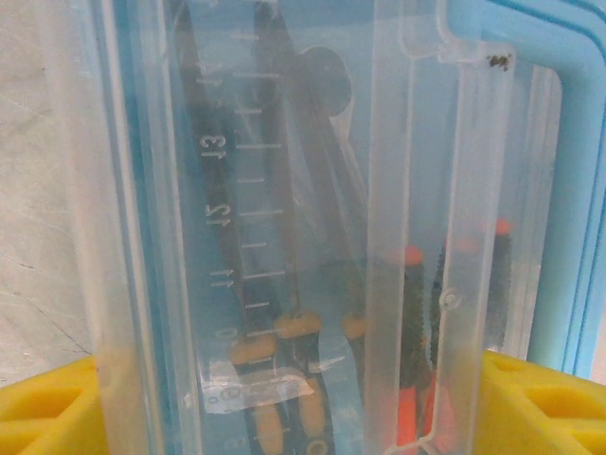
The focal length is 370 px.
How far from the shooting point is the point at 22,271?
0.147 m

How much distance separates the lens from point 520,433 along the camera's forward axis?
6.4 centimetres

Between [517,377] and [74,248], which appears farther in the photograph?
[74,248]

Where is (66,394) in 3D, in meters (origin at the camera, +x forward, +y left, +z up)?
(0.069, 0.044, -0.031)

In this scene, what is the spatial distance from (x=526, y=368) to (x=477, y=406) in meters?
0.013

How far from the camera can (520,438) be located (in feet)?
0.211

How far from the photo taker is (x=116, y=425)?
75 mm

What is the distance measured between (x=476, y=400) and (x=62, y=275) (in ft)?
0.512

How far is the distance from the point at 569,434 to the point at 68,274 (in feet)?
0.554

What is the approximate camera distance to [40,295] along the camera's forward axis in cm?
15.2

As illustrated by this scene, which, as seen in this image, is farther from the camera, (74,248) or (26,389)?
(74,248)

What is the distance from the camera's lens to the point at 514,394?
0.221 ft

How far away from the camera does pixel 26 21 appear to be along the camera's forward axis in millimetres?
131

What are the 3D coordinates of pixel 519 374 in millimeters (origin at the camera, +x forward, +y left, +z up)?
(75, -45, -30)

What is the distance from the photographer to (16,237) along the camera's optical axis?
144mm

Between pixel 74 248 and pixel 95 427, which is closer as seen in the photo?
pixel 95 427

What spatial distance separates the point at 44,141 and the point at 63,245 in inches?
1.64
